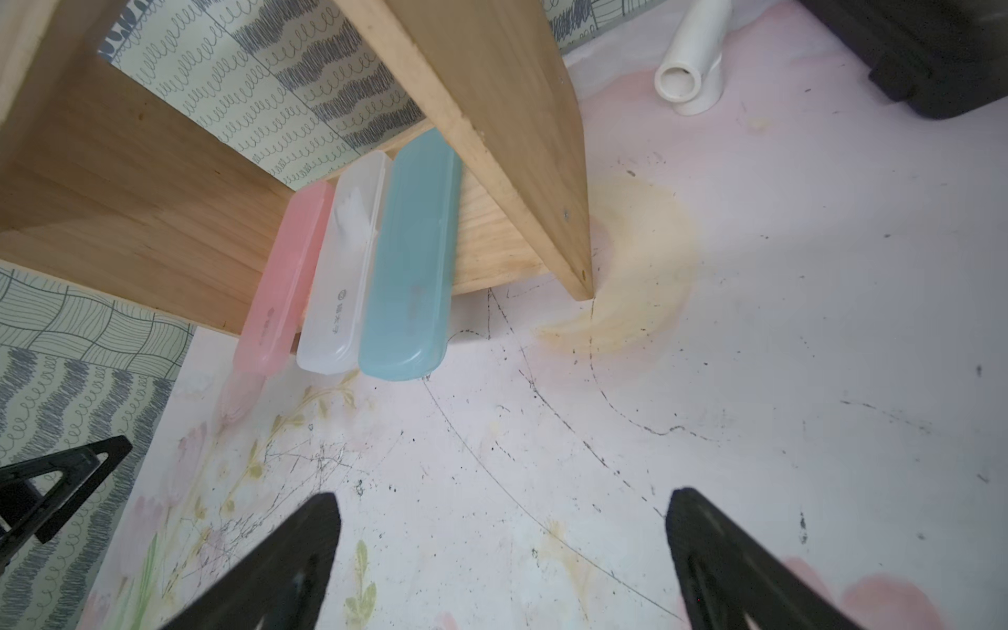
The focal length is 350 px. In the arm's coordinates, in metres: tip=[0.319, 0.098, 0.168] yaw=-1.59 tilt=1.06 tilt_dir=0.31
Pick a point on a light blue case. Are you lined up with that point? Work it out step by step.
Light blue case: pixel (404, 342)
Where the gripper would land if lowered straight down: (626, 515)
Error right in the image ≈ -0.119 m
Error up in the image ≈ 0.099 m
Image right, in the arm's axes = (cos(yaw), sin(yaw)) = (cos(-1.59), sin(-1.59)) = (-0.019, -1.000)
Image up, in the arm's axes = (-sin(yaw), cos(yaw)) = (1.000, -0.019)
Move = error right × image right + error up × image up = -0.119 × (-0.019, -1.000) + 0.099 × (1.000, -0.019) = (0.101, 0.117) m
Target = tip + move = (0.319, 0.098) + (0.101, 0.117) = (0.420, 0.215) m
Distance to move = √(0.101² + 0.117²) = 0.155 m
Lined up (within 0.02 m)? 0.155 ≥ 0.02, so no
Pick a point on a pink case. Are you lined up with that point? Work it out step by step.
Pink case: pixel (271, 320)
Where the gripper would land if lowered straight down: (626, 515)
Error right in the image ≈ -0.315 m
Error up in the image ≈ 0.162 m
Image right, in the arm's axes = (cos(yaw), sin(yaw)) = (cos(-1.59), sin(-1.59)) = (-0.019, -1.000)
Image up, in the arm's axes = (-sin(yaw), cos(yaw)) = (1.000, -0.019)
Move = error right × image right + error up × image up = -0.315 × (-0.019, -1.000) + 0.162 × (1.000, -0.019) = (0.168, 0.312) m
Target = tip + move = (0.319, 0.098) + (0.168, 0.312) = (0.487, 0.410) m
Distance to move = √(0.168² + 0.312²) = 0.354 m
Lined up (within 0.02 m)? 0.354 ≥ 0.02, so no
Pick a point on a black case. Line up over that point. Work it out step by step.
Black case: pixel (908, 55)
Where the gripper would land if lowered straight down: (626, 515)
Error right in the image ≈ 0.197 m
Error up in the image ≈ 0.212 m
Image right, in the arm's axes = (cos(yaw), sin(yaw)) = (cos(-1.59), sin(-1.59)) = (-0.019, -1.000)
Image up, in the arm's axes = (-sin(yaw), cos(yaw)) = (1.000, -0.019)
Move = error right × image right + error up × image up = 0.197 × (-0.019, -1.000) + 0.212 × (1.000, -0.019) = (0.208, -0.201) m
Target = tip + move = (0.319, 0.098) + (0.208, -0.201) = (0.527, -0.103) m
Distance to move = √(0.208² + (-0.201)²) = 0.289 m
Lined up already (within 0.02 m)? 0.289 ≥ 0.02, so no
